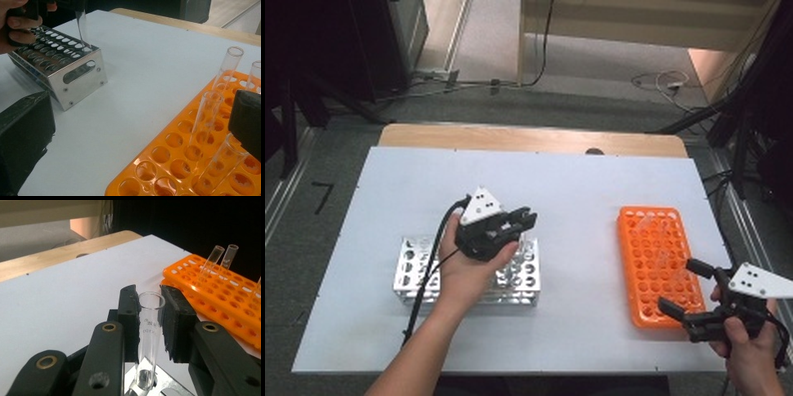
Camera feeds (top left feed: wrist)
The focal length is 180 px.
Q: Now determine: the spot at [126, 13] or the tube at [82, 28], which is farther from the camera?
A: spot at [126, 13]
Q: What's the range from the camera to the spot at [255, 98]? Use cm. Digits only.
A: 7.4
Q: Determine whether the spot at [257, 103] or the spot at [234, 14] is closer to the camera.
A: spot at [257, 103]
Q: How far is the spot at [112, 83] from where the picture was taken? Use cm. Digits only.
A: 34.7
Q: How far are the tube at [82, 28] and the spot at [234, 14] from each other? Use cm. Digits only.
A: 247.6
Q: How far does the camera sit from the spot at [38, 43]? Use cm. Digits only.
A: 34.4
